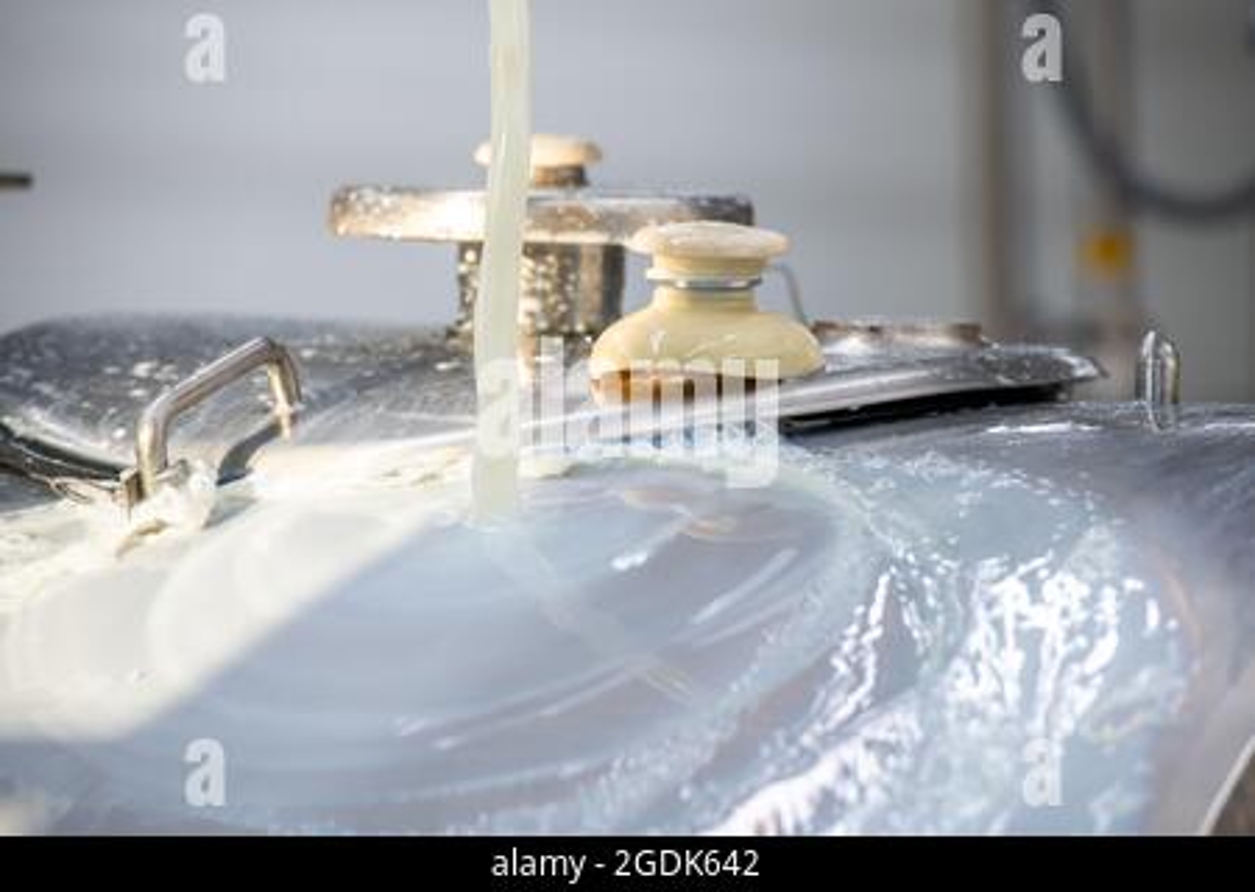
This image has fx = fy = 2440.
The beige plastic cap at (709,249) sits four feet from the camera.
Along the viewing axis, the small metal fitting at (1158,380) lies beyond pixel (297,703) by one foot.
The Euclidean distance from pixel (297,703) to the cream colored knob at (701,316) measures one foot.
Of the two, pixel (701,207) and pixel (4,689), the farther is pixel (701,207).
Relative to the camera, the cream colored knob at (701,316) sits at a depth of four feet.
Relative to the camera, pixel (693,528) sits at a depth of four feet.
